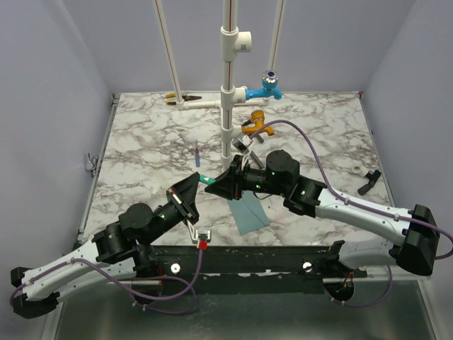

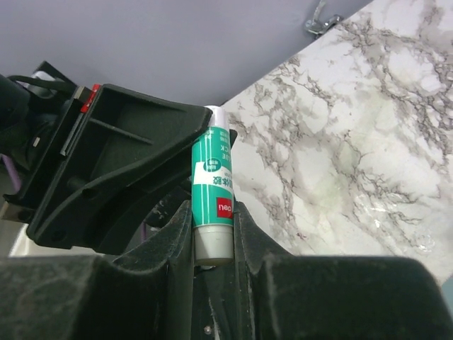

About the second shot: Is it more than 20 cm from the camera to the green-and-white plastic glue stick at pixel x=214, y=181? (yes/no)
no

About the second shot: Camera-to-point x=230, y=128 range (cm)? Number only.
59.2

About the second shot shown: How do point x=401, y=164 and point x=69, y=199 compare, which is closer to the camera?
point x=69, y=199

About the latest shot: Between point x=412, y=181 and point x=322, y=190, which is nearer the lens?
point x=412, y=181

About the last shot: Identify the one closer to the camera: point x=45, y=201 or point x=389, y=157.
point x=45, y=201

